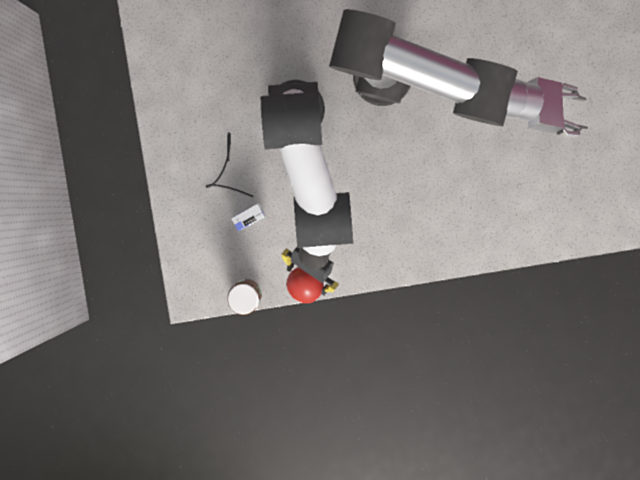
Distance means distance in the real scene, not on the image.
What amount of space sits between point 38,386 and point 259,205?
1301mm

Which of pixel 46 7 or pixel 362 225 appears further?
pixel 46 7

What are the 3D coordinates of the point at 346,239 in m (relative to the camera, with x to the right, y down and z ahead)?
(0.049, -0.001, 2.826)

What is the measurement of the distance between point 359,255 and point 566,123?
1.997 feet

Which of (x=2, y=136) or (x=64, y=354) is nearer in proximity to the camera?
(x=2, y=136)

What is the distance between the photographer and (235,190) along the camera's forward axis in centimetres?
334.5

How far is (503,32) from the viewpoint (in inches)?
131.40

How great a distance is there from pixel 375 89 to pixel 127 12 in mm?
586

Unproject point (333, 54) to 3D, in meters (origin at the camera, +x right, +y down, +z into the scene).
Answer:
(0.025, -0.340, 2.791)

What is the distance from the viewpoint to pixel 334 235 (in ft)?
9.234

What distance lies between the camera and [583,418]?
4.302 m

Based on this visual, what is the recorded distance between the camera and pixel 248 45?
10.961ft

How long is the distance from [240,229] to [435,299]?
1.166 metres

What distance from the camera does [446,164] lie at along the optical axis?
3.346 metres

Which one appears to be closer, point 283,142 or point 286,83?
point 283,142

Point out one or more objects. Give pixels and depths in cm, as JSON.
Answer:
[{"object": "box", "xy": [248, 217], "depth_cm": 325.7}]

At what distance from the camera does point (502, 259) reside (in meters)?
3.350

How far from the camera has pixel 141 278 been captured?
14.101ft
